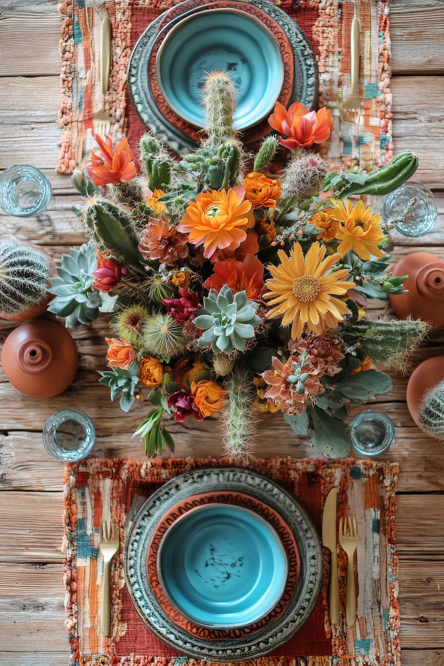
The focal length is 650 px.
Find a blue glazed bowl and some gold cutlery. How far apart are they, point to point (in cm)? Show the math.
Blue glazed bowl: at (221, 565), depth ≈ 95.3 cm
Gold cutlery: at (331, 547), depth ≈ 95.6 cm
Gap in the image plane ≈ 16.3 cm
Depth gap = 95.6 - 95.3 = 0.3 cm
Total distance = √(gap in the image plane² + depth gap²) = √(16.3² + 0.3²) = 16.3 cm
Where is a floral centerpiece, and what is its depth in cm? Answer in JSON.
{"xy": [238, 278], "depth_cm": 71.8}
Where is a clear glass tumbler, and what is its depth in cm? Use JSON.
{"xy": [417, 212], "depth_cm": 100.5}
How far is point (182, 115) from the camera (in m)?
0.954
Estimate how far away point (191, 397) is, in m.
0.780
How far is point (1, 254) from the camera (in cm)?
89.3
